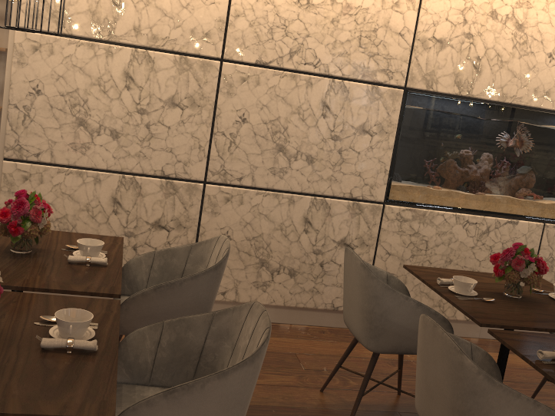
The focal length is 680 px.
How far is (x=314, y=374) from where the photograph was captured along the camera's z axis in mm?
4000

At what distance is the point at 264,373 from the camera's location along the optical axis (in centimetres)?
390

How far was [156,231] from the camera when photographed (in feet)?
14.4

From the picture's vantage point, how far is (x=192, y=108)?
4272 mm

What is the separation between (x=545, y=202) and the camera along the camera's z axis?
16.3 feet

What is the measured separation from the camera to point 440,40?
14.8 feet

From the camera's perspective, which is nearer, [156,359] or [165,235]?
[156,359]

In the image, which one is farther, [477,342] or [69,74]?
[477,342]

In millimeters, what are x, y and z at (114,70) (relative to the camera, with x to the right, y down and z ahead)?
(-999, -841, 4122)

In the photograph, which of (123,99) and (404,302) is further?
(123,99)

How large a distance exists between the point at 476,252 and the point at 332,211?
1.12 metres

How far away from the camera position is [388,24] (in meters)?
4.42

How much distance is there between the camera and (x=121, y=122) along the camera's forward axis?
420 cm

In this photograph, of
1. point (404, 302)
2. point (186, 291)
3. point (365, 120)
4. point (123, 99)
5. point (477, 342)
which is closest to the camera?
point (186, 291)

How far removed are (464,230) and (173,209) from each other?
205cm

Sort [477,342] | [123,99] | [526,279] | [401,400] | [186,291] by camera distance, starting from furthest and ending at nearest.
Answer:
[477,342] > [123,99] > [401,400] > [526,279] > [186,291]

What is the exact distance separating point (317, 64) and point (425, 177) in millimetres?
1104

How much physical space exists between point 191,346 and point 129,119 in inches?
81.5

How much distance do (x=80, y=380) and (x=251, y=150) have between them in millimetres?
2630

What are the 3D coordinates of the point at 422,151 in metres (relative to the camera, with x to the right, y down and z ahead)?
(0.99, -0.39, 4.68)

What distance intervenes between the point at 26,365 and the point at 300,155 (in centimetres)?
277

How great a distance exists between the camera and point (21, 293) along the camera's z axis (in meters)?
2.54

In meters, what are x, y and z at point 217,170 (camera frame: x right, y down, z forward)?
(-0.39, -0.24, 4.39)
